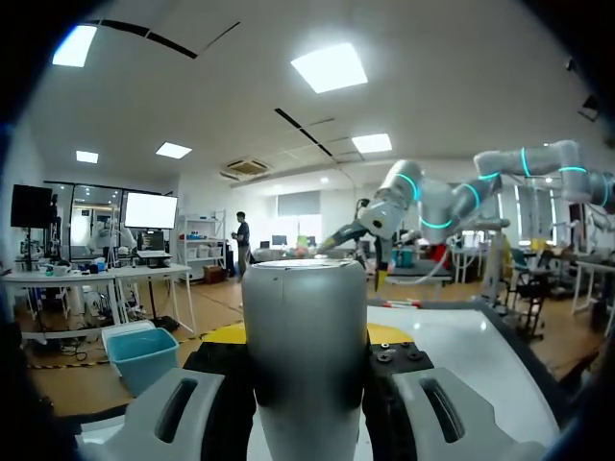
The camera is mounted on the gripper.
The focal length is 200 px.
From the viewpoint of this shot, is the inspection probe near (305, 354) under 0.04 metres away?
No

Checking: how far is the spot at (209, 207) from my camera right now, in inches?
183 inches

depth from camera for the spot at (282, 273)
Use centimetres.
7 centimetres

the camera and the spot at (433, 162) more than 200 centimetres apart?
Yes

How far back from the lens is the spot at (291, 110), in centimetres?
224 centimetres

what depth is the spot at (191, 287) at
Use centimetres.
352 centimetres

